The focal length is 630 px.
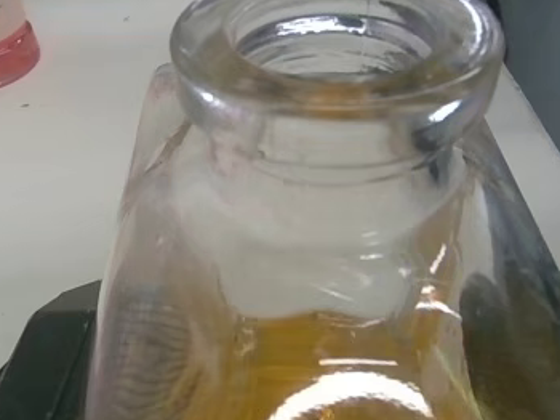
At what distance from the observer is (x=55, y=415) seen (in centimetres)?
5.8

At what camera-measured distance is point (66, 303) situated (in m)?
0.071

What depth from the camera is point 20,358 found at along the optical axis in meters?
0.063

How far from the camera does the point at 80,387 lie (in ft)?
0.203

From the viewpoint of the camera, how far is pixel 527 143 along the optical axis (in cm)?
20.8

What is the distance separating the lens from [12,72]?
1.145 feet
